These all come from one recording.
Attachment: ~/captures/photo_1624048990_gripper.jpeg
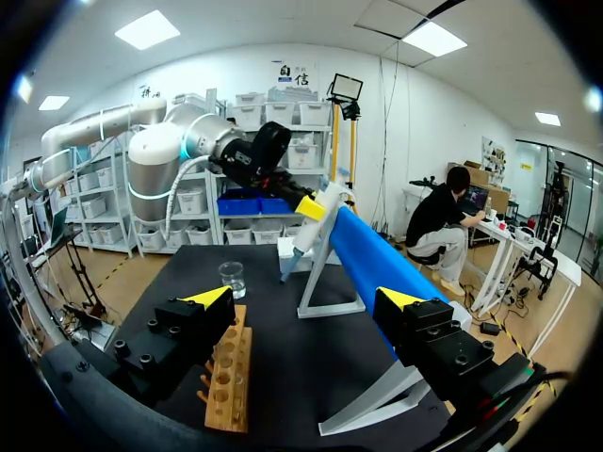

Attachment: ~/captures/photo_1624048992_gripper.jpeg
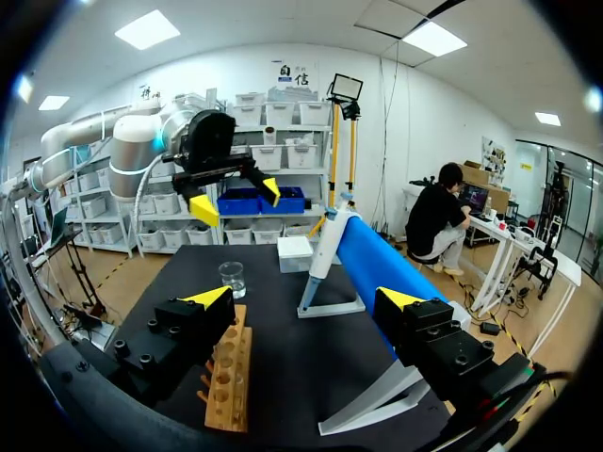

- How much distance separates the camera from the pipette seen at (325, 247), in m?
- Looks like 0.30 m.
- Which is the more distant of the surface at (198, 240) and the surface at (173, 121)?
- The more distant is the surface at (198, 240).
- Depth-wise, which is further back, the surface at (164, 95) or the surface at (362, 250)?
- The surface at (164, 95) is more distant.
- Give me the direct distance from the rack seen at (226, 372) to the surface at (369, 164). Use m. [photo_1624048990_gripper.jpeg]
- About 2.58 m apart.
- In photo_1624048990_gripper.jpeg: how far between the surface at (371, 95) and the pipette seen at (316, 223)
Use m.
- My estimate is 2.57 m.
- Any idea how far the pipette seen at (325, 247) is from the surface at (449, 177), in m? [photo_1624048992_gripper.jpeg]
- It's about 1.46 m.
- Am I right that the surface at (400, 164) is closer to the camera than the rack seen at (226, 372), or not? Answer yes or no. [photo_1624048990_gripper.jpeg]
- No.
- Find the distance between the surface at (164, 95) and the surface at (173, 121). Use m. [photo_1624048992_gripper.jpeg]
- They're about 2.64 m apart.
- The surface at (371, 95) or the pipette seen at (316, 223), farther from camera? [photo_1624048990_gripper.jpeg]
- The surface at (371, 95) lies farther out.
